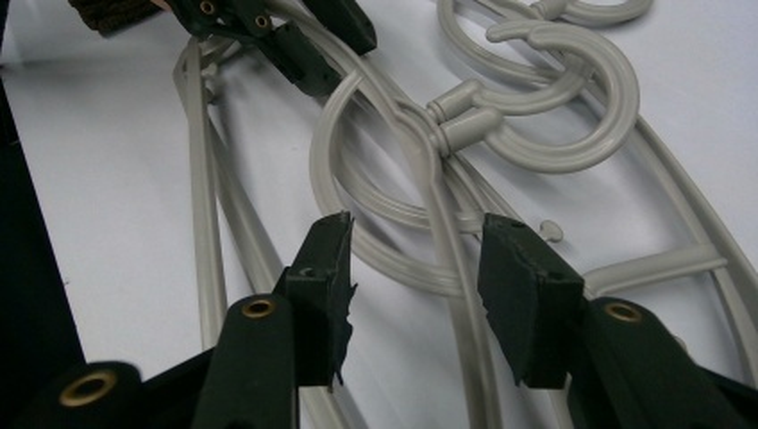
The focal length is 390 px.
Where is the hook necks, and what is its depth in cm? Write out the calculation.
Pixel: (463, 117)
Endpoints: (437, 144), (499, 113)
Size in the image = sqrt((499 - 437)^2 + (144 - 113)^2) = 69 px
True size: about 3.0 cm
Distance from the camera = focal length * true size / size in the image = 390 * 3.0 / 69 = 17.0 cm
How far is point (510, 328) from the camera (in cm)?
8.2
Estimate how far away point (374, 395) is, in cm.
14.6
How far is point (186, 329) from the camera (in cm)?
16.9
